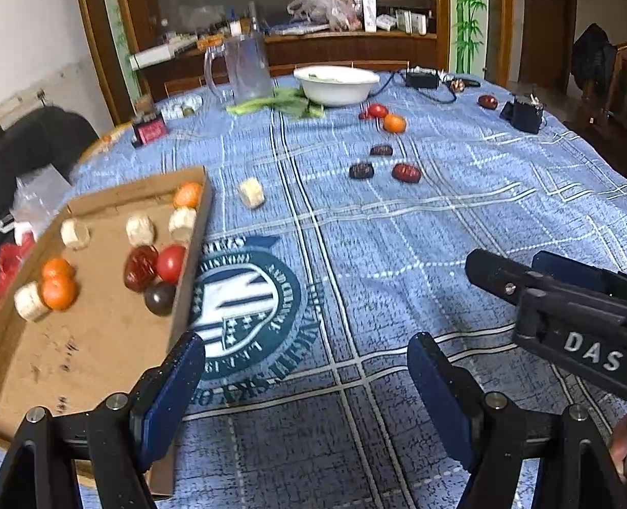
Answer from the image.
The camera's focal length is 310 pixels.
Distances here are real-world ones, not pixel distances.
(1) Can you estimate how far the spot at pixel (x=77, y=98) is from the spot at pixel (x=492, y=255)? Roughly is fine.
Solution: That's roughly 182 centimetres.
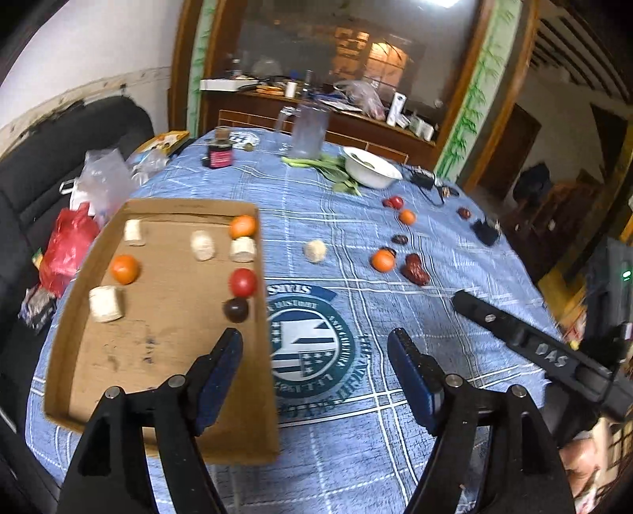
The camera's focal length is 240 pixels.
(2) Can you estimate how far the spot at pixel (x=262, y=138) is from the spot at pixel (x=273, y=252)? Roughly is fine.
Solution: That's roughly 47 centimetres.
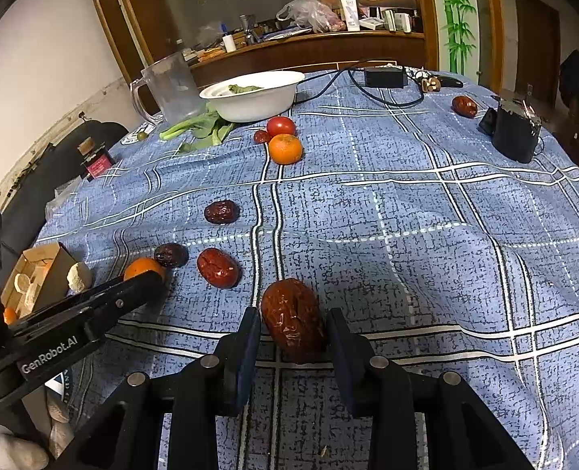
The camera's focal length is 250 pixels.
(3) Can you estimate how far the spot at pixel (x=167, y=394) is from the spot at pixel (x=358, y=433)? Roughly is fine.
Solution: That's roughly 8 centimetres.
